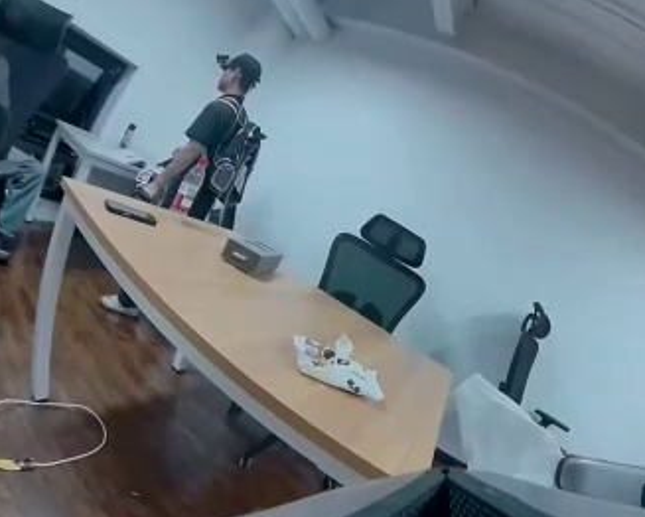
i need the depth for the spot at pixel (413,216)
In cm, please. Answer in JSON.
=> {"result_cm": 197.7}
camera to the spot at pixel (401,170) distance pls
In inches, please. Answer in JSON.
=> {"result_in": 81.7}
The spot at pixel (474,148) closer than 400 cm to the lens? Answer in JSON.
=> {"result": true}
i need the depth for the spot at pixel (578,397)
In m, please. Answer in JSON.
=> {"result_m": 1.251}
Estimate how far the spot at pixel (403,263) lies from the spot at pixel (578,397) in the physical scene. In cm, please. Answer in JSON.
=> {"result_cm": 145.5}
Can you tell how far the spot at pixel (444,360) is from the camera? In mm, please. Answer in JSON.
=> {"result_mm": 1704}
